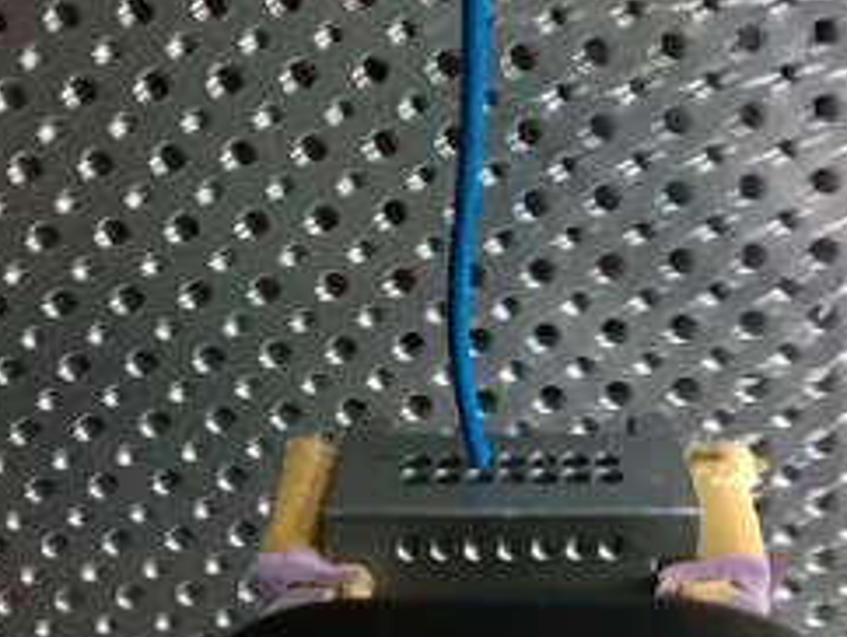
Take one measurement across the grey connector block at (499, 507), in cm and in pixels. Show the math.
Real size ≈ 3.5 cm
Opposite edges: (326, 510), (697, 505)
Size in pixels = √((697 − 326)² + (510 − 505)²) = 371 px
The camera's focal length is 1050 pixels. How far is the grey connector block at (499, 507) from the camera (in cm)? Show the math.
Distance = focal length × real size / size in pixels = 1050 × 3.5 / 371 = 9.9 cm
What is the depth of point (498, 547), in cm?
9.9
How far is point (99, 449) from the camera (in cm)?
31.9
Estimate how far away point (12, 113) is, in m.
0.282
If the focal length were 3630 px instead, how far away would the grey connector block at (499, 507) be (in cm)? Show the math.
Distance = focal length × real size / size in pixels = 3630 × 3.5 / 371 = 34.2 cm
